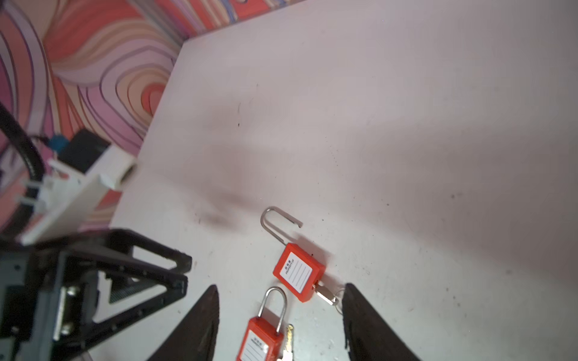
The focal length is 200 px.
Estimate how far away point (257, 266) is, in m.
0.27
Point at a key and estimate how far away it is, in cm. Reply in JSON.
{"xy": [287, 347], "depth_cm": 21.9}
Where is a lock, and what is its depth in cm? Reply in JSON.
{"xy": [263, 339], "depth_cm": 21.4}
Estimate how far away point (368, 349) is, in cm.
6.8
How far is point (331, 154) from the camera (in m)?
0.26
